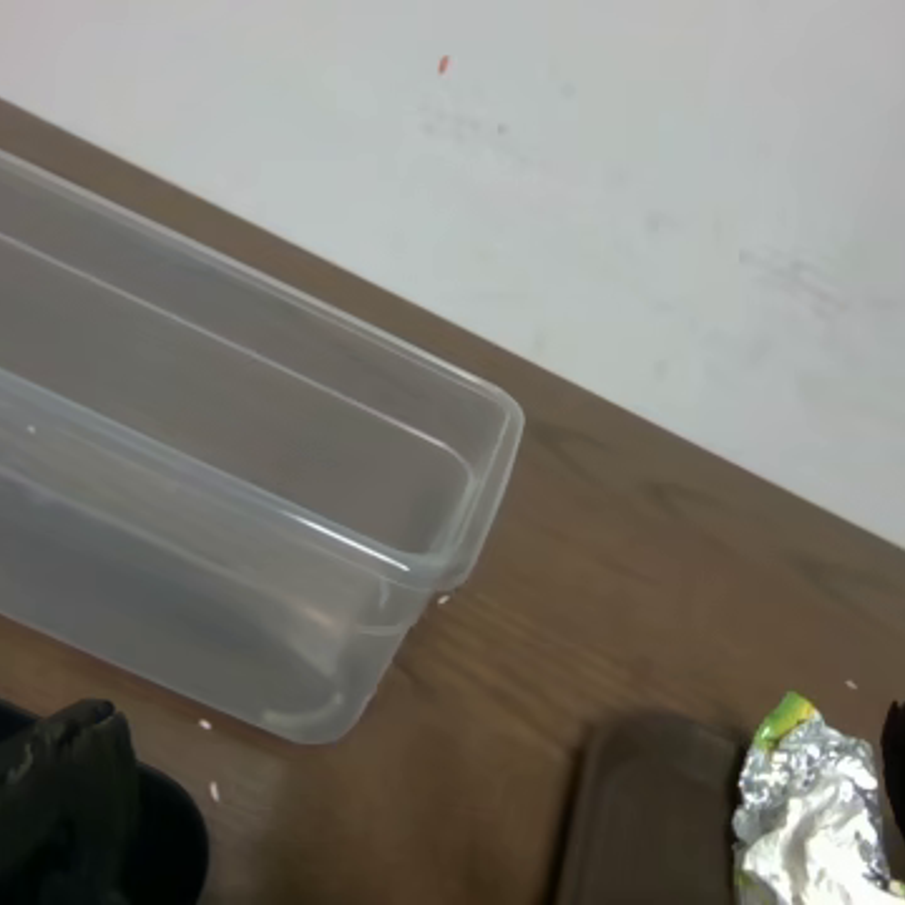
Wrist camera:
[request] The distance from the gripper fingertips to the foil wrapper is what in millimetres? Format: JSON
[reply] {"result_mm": 243}
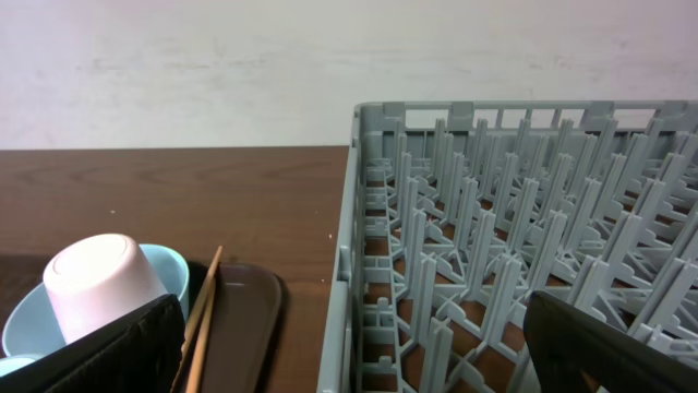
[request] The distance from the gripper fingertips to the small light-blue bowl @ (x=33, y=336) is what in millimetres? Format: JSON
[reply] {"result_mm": 286}
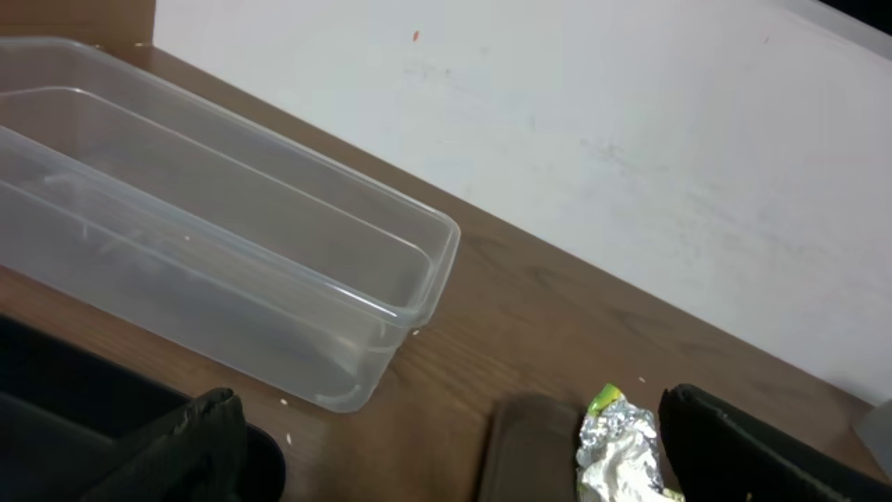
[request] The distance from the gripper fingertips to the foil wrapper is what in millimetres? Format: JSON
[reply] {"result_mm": 244}
